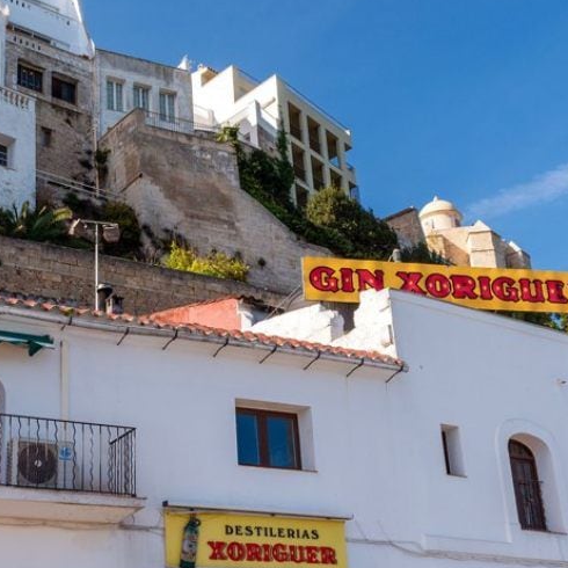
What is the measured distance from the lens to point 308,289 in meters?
18.8

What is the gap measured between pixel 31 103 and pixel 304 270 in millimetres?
23141

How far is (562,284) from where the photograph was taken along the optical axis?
2194 centimetres

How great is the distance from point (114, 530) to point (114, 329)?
107 inches

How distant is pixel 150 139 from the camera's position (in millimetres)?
43684

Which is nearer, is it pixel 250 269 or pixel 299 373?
pixel 299 373

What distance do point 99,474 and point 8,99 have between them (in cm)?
2791

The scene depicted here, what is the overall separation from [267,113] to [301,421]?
44548mm

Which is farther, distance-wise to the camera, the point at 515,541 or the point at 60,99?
the point at 60,99

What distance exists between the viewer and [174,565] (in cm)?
1311

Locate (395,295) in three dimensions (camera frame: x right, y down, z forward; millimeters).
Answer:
(1852, 188, 17058)

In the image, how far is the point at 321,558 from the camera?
564 inches

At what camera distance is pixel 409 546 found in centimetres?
1525

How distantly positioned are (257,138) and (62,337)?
40897 mm

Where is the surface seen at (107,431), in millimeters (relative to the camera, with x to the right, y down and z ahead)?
(-2323, 1940, 13366)

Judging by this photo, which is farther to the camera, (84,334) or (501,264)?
(501,264)

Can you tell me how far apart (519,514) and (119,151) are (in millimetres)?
30844

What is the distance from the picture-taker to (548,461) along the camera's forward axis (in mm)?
17873

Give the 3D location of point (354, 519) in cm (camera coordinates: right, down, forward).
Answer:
(104, 348, 1495)

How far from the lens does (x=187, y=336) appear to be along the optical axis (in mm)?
14458

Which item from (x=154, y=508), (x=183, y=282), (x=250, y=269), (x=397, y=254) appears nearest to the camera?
(x=154, y=508)

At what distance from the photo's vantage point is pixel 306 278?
1879cm

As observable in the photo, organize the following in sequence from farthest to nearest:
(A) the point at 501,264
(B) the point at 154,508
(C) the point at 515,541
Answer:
1. (A) the point at 501,264
2. (C) the point at 515,541
3. (B) the point at 154,508
